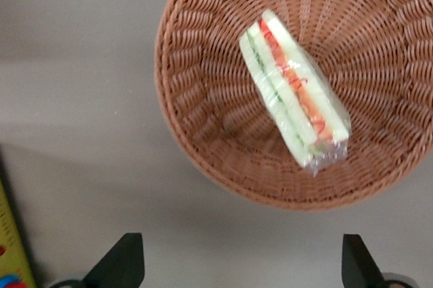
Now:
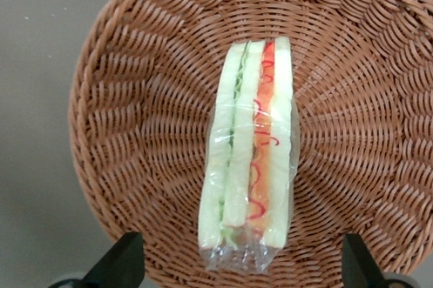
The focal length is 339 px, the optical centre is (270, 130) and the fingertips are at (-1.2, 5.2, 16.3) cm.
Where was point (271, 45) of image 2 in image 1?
[262, 21]
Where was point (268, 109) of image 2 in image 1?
[287, 64]
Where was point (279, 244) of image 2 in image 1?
[345, 137]
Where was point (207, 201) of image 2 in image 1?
[289, 139]
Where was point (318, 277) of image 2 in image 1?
[398, 142]
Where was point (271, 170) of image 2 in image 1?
[312, 98]
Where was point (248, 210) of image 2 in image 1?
[315, 130]
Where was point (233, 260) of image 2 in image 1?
[323, 162]
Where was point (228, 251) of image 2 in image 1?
[319, 158]
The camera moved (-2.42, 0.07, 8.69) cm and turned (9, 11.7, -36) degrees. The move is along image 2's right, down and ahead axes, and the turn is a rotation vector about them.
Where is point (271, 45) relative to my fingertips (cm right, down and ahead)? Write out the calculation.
Same point in image 1: (262, 21)
Lens distortion: small
With the camera's turn undone = (262, 21) rotated by (-9, -11.7, 36) degrees = (246, 68)
Parallax in x = 246 - 271 = -25 px
Pixels from centre = 246 - 270 = -24 px
Depth = (focal length × move right - pixels from centre × move ahead) / parallax = (339 × (-2.42) - (-24) × 8.69) / (-25) = (-820.38 - (-208.56)) / (-25) = -611.82 / (-25) = 24.5 cm
Right of the camera = (x - centre x) × depth / focal length = (271 - 270) × 24.5 / 339 = 0.1 cm
Down from the camera = (y - centre y) × depth / focal length = (45 - 130) × 24.5 / 339 = -6.1 cm
From the fingertips = (right, down, depth) - fingertips = (0.1, -6.1, 24.5) - (-1.2, 5.2, 16.3) = (1.3, -11.3, 8.2) cm
If I closed now, would that point be between the fingertips? no
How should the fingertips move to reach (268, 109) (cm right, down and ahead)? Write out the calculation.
Same point in image 1: (287, 64)
Lens distortion: small
With the camera's turn undone = (287, 64) rotated by (-9, -11.7, 36) degrees = (241, 116)
Parallax in x = 241 - 268 = -27 px
Pixels from centre = 241 - 270 = -29 px
Depth = (focal length × move right - pixels from centre × move ahead) / parallax = (339 × (-2.42) - (-29) × 8.69) / (-27) = (-820.38 - (-252.01)) / (-27) = -568.37 / (-27) = 21.1 cm
Right of the camera = (x - centre x) × depth / focal length = (268 - 270) × 21.1 / 339 = -0.1 cm
Down from the camera = (y - centre y) × depth / focal length = (109 - 130) × 21.1 / 339 = -1.3 cm
From the fingertips = (right, down, depth) - fingertips = (-0.1, -1.3, 21.1) - (-1.2, 5.2, 16.3) = (1.1, -6.5, 4.8) cm
If I closed now, would that point be between the fingertips? no
